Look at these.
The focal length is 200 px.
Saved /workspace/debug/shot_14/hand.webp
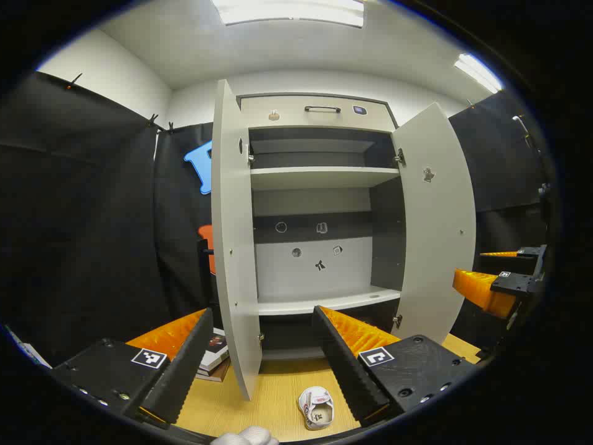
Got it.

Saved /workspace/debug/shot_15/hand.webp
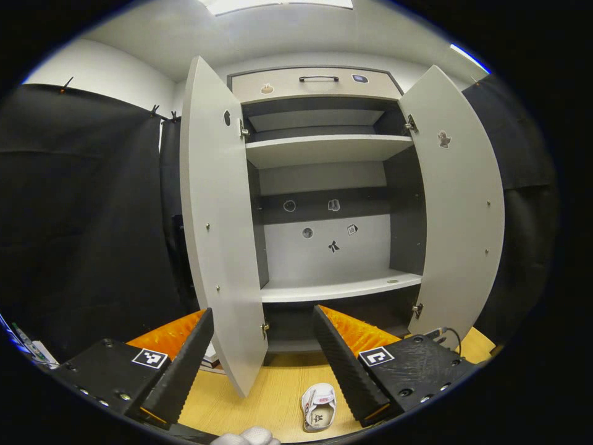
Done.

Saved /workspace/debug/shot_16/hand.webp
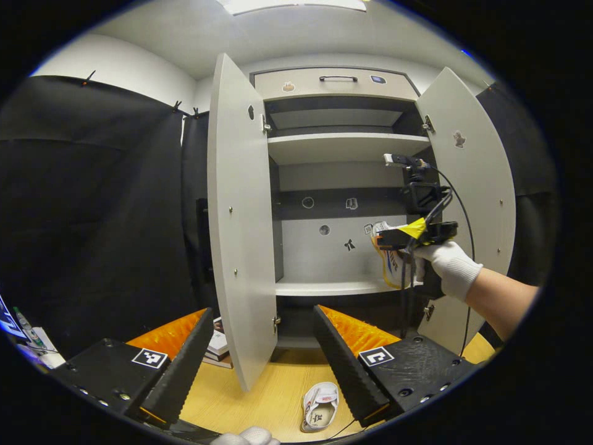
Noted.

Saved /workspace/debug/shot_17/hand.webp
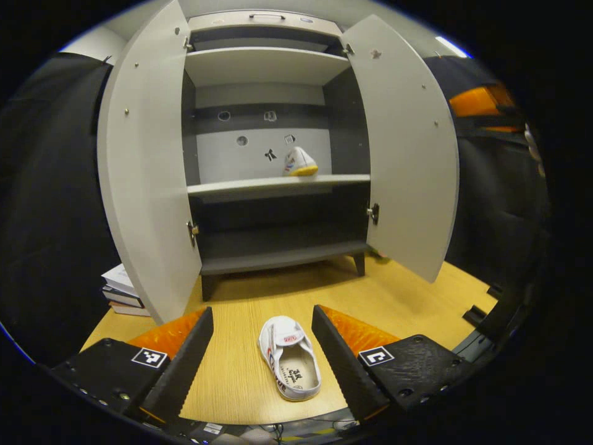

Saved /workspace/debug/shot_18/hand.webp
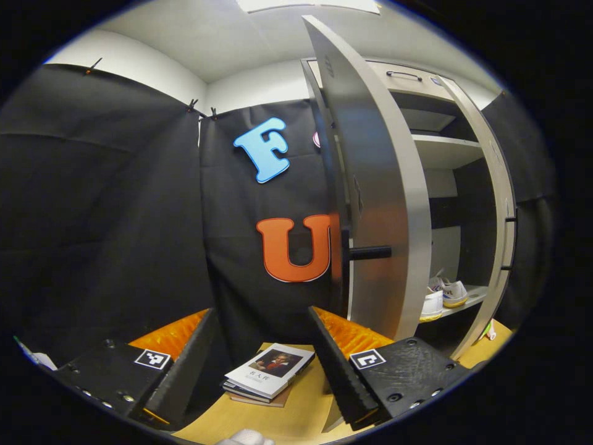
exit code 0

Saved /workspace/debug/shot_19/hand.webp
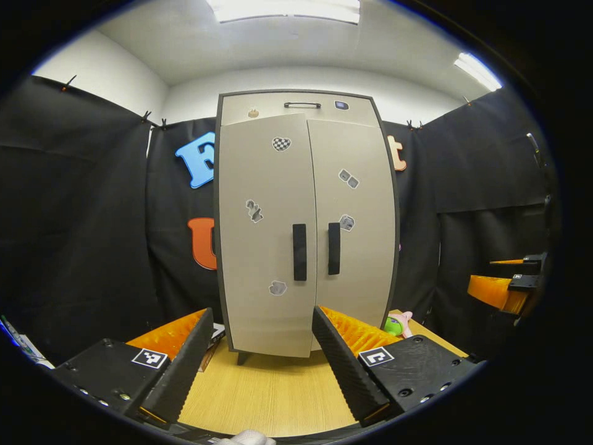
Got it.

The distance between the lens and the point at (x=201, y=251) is 99.1 centimeters.
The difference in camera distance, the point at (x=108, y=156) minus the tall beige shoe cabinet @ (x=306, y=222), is 15.0 centimeters.
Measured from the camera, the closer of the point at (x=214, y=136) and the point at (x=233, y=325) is the point at (x=233, y=325).
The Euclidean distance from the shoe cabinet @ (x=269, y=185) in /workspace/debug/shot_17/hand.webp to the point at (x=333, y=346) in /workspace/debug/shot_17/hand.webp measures 35.7 centimeters.
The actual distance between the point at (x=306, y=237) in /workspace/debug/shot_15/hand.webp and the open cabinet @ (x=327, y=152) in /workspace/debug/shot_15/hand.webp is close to 32.3 centimeters.
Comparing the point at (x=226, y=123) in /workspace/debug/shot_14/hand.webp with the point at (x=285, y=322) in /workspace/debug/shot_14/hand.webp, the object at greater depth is the point at (x=285, y=322) in /workspace/debug/shot_14/hand.webp.
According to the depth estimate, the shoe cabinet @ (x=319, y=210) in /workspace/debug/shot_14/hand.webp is 74.5 centimeters from the camera.
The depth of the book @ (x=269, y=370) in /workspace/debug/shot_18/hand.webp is 44.7 centimeters.
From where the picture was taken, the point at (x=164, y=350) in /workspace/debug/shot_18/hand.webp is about 6.5 centimeters away.
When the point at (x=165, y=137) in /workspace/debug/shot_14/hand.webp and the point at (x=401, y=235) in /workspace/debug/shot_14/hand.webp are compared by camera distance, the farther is the point at (x=165, y=137) in /workspace/debug/shot_14/hand.webp.
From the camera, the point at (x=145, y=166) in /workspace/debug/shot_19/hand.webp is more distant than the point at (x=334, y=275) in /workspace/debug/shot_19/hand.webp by 42.9 centimeters.
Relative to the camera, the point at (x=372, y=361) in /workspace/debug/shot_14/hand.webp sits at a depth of 6.7 centimeters.
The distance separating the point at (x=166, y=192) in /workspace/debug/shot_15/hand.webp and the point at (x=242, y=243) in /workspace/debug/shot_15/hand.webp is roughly 89.9 centimeters.
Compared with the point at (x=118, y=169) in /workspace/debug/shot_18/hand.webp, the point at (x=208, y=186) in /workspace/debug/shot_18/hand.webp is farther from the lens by 44.5 centimeters.
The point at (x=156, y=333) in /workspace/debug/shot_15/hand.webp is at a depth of 8.0 centimeters.
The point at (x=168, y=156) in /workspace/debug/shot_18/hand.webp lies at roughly 72.8 centimeters from the camera.
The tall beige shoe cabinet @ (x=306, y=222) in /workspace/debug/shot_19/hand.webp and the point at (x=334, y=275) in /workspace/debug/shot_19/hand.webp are 17.2 centimeters apart.
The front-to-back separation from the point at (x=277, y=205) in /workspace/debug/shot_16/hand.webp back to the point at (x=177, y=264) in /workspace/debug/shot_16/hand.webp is 28.9 centimeters.
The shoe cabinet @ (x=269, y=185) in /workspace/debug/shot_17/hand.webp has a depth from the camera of 40.0 centimeters.
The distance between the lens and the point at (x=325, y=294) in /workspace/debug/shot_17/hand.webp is 47.8 centimeters.
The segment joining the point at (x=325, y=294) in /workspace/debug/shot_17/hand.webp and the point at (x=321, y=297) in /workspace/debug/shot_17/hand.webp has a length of 1.4 centimeters.
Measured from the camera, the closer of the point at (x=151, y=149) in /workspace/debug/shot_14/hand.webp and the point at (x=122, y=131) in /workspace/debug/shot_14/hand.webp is the point at (x=122, y=131) in /workspace/debug/shot_14/hand.webp.
